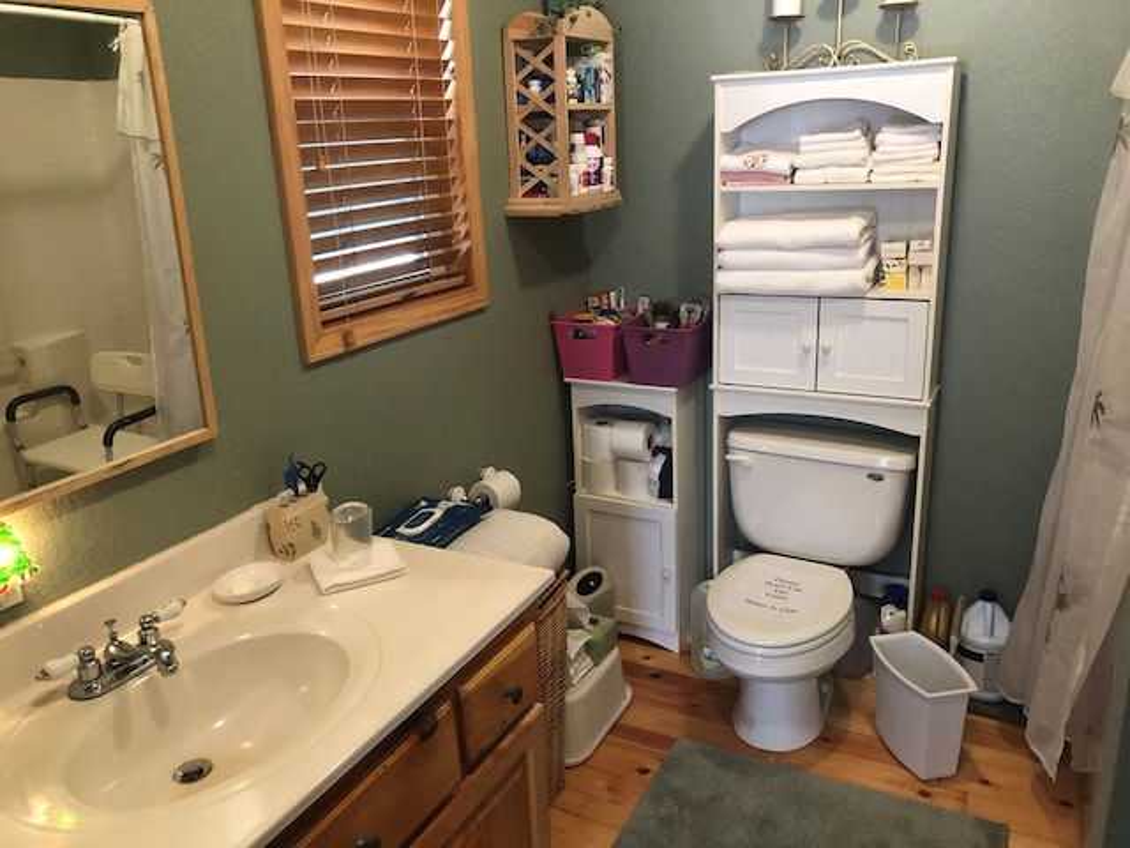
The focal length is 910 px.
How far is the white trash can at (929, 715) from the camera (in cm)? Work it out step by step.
Edges: (923, 636), (924, 781)
True size ≈ 35.5 cm
Size in pixels = √((924 - 923)² + (781 - 636)²) = 145 px
Distance from the camera = focal length × true size / size in pixels = 910 × 35.5 / 145 = 222.8 cm
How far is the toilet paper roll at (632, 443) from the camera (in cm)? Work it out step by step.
Edges: (610, 440), (653, 440)
True size ≈ 12.1 cm
Size in pixels = 653 - 610 = 43 px
Distance from the camera = focal length × true size / size in pixels = 910 × 12.1 / 43 = 256.1 cm
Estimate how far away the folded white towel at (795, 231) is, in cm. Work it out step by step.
Edges: (716, 233), (875, 226)
True size ≈ 38.7 cm
Size in pixels = √((875 - 716)² + (233 - 226)²) = 159 px
Distance from the camera = focal length × true size / size in pixels = 910 × 38.7 / 159 = 221.5 cm
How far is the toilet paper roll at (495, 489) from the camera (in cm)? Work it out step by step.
Edges: (468, 491), (521, 491)
True size ≈ 13.1 cm
Size in pixels = 521 - 468 = 53 px
Distance from the camera = focal length × true size / size in pixels = 910 × 13.1 / 53 = 224.9 cm
